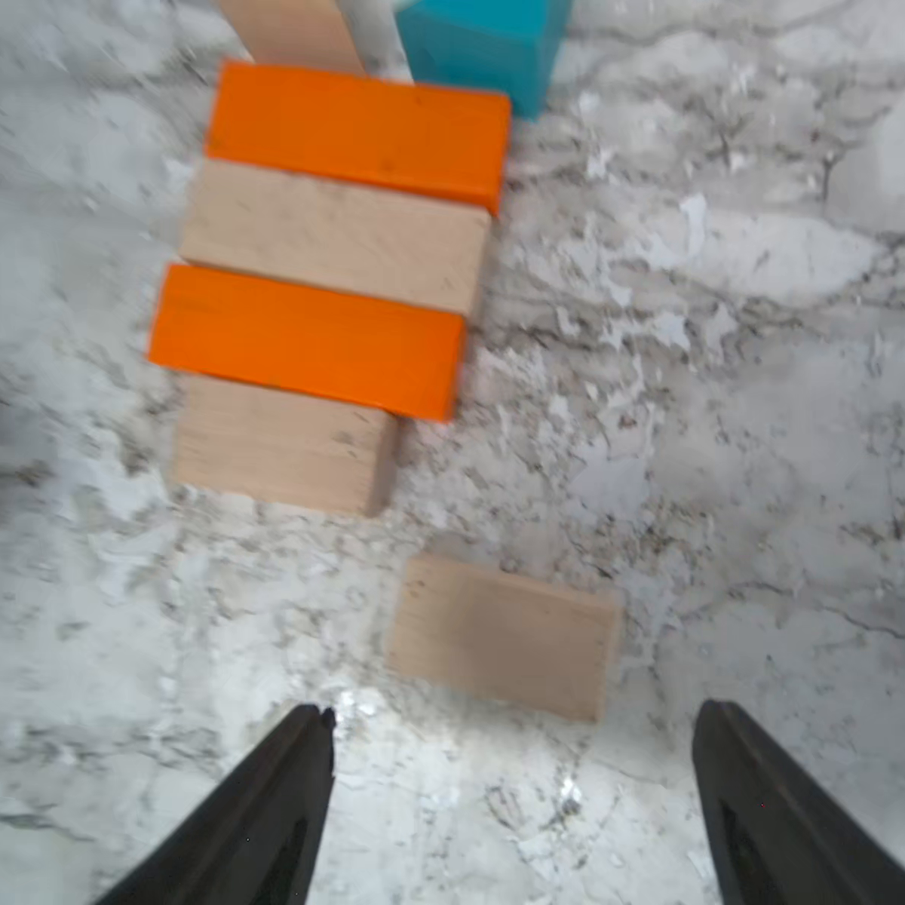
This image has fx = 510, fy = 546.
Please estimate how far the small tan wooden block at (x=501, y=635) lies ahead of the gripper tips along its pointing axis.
0.037 m.

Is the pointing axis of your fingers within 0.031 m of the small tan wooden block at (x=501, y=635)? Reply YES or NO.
YES.

